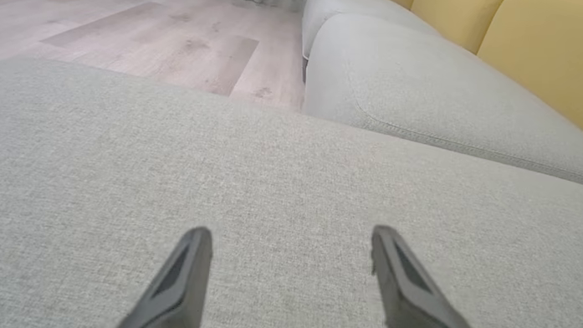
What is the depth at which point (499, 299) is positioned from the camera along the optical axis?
0.238 meters

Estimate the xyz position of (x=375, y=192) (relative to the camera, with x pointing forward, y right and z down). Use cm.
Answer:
(31.6, 6.4, 2.2)

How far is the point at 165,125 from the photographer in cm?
34.2

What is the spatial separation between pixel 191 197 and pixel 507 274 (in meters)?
0.211

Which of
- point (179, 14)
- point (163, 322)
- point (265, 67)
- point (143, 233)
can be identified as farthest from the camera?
point (179, 14)

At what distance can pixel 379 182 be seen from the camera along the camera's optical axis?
0.332 metres

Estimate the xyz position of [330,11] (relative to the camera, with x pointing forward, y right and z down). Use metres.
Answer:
(1.721, 0.157, -0.614)

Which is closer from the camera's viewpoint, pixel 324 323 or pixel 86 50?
pixel 324 323

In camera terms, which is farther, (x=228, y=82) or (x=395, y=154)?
(x=228, y=82)

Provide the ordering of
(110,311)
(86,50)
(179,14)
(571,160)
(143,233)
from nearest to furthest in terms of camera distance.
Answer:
1. (110,311)
2. (143,233)
3. (571,160)
4. (86,50)
5. (179,14)

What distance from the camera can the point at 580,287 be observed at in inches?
10.49

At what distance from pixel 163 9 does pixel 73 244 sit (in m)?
2.500

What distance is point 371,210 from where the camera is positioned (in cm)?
29.0

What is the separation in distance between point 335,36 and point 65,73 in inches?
36.81

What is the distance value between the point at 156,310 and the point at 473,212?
0.987ft

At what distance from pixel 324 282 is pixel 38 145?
0.212 metres

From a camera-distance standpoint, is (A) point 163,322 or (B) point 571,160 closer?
(A) point 163,322

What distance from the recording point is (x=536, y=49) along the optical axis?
1.224m

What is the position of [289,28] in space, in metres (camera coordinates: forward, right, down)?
(2.898, -0.014, -0.917)

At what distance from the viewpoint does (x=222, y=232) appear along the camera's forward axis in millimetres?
236

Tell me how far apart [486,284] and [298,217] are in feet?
0.408

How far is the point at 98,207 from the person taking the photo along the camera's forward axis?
232 mm

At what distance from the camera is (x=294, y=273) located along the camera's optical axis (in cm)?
22.0
